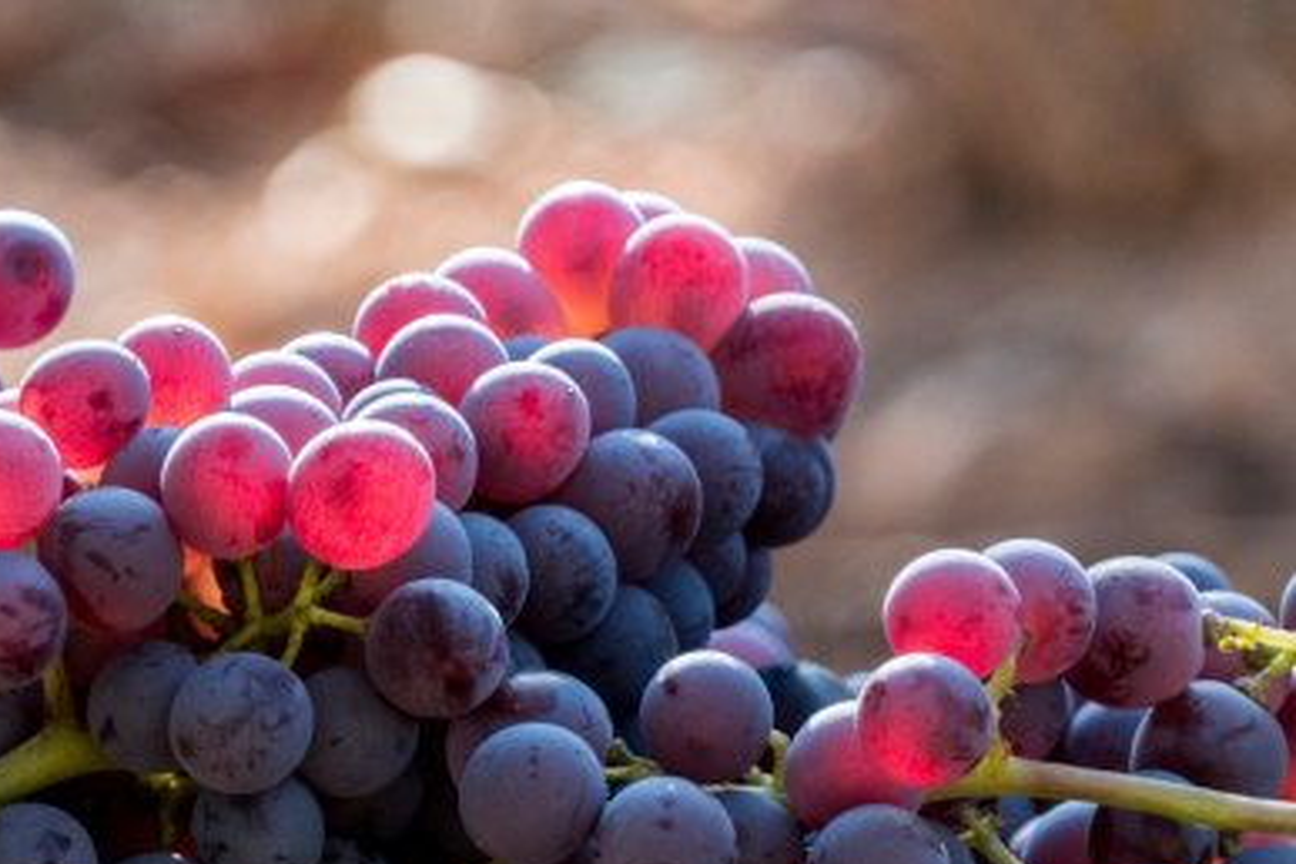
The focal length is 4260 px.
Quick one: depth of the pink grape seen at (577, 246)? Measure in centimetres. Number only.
45.1

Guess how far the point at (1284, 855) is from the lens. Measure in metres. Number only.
0.401

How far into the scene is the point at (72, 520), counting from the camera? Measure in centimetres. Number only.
39.3

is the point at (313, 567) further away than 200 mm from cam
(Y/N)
Y

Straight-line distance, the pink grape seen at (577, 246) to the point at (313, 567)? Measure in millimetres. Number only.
71

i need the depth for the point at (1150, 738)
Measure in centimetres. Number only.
41.3

